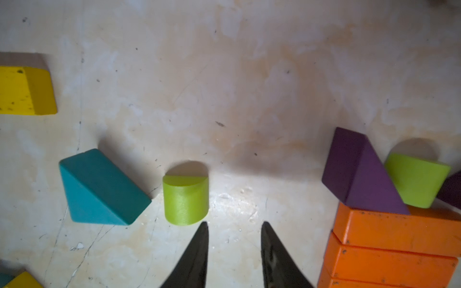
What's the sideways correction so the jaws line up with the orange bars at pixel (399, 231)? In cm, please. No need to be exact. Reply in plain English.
The lateral shift required before the jaws line up with the orange bars at pixel (399, 231) is 12 cm to the right.
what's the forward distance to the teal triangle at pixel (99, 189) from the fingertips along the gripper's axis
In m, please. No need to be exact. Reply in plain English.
The axial distance from the jaws to the teal triangle at pixel (99, 189) is 0.02 m.
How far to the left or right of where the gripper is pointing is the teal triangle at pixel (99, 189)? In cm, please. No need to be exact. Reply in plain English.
The left-right offset of the teal triangle at pixel (99, 189) with respect to the end effector is 9 cm to the left.
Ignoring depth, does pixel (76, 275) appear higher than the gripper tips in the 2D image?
No.
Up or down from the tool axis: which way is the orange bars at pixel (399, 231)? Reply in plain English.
In the gripper's frame, pointing straight at the orange bars at pixel (399, 231) requires the gripper to move down.
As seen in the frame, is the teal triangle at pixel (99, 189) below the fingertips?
No.
